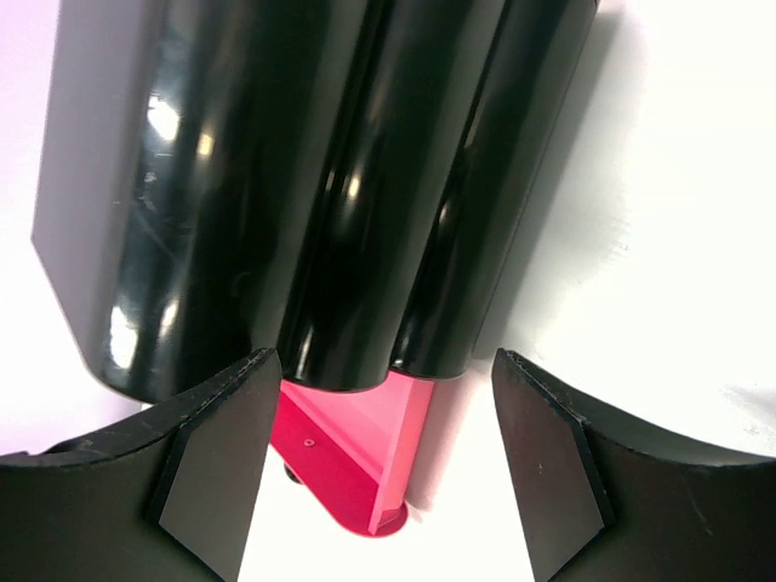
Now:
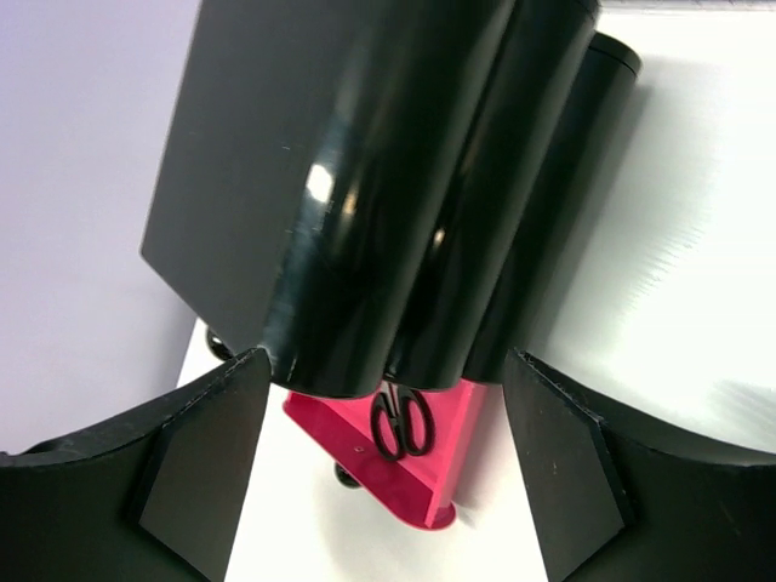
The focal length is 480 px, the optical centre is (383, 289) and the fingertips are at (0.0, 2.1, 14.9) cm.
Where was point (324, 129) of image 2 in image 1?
[160, 49]
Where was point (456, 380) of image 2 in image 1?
[382, 375]
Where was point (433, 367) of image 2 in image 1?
[352, 362]
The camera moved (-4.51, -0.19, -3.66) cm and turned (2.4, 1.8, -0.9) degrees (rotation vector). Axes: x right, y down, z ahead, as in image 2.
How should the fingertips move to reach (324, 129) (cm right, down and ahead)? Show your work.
Match in image 1: (160, 49)
Lens distortion: small
Corrected for the turn = (160, 49) rotated by (-2.4, -1.8, 0.9) degrees = (150, 67)
Disparity in x = 150 - 324 = -174 px
Pixels from centre = 150 - 383 = -233 px
Depth = (focal length * move right - pixels from centre * move ahead) / disparity = (480 * (-4.51) - (-233) * (-3.66)) / (-174) = (-2164.8 - 852.78) / (-174) = -3017.58 / (-174) = 17.3 cm
Right of the camera = (x - centre x) * depth / focal length = (324 - 383) * 17.3 / 480 = -2.1 cm
Down from the camera = (y - centre y) * depth / focal length = (129 - 289) * 17.3 / 480 = -5.8 cm
Offset = (right, down, depth) - fingertips = (-2.1, -5.8, 17.3) - (0.0, 2.1, 14.9) = (-2.1, -7.9, 2.4) cm
Between the fingers? no
